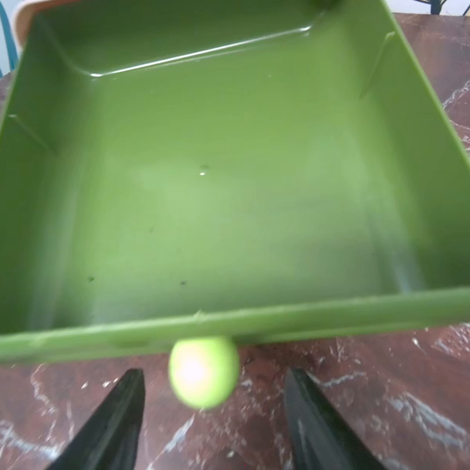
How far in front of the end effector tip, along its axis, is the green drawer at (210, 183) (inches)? Close to 3.2 in.
